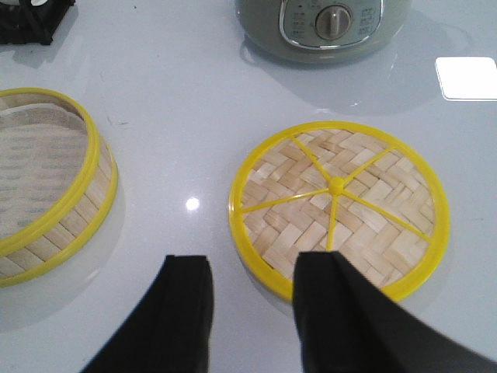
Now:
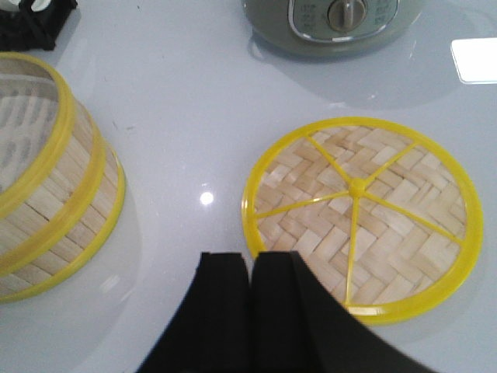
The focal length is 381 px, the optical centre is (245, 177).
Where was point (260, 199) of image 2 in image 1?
[247, 194]
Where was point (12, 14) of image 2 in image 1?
[11, 7]
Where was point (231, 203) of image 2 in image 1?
[219, 199]
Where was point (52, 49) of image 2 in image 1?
[49, 44]
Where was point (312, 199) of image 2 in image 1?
[295, 195]
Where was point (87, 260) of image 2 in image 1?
[78, 248]
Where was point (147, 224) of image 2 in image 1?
[138, 215]
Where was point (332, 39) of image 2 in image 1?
[320, 46]
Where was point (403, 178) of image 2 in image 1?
[379, 178]
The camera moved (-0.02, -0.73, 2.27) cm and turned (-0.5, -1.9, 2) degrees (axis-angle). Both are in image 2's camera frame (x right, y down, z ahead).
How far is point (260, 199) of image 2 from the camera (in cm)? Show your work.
Match in image 1: (247, 194)
Lens distortion: small
Without the rotation = (247, 194) rotated by (0.5, 1.9, -2) degrees = (260, 190)
Disparity in y = 190 − 199 = -9 px, too small to triangulate
Estimated depth ≈ 38.1 cm
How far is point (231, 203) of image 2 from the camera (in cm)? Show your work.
Match in image 1: (219, 199)
Lens distortion: small
Without the rotation = (219, 199) rotated by (0.5, 1.9, -2) degrees = (232, 196)
Disparity in y = 196 − 203 = -7 px, too small to triangulate
Estimated depth ≈ 40.8 cm
